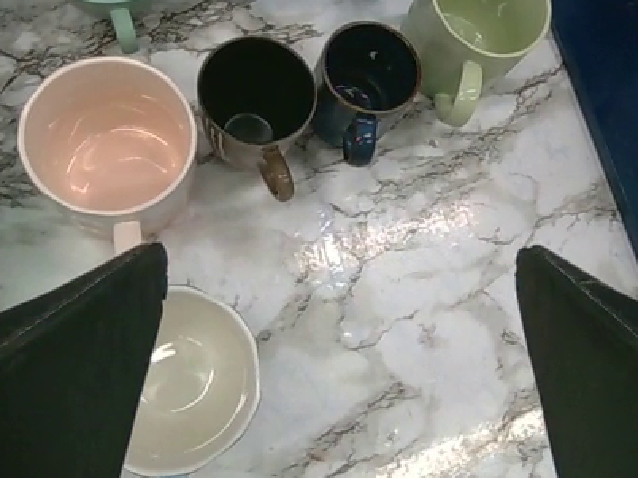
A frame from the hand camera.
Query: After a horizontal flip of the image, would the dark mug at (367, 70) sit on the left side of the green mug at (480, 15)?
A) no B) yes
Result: A) no
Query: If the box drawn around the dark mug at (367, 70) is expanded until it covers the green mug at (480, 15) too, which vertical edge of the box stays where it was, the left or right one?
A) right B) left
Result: B) left
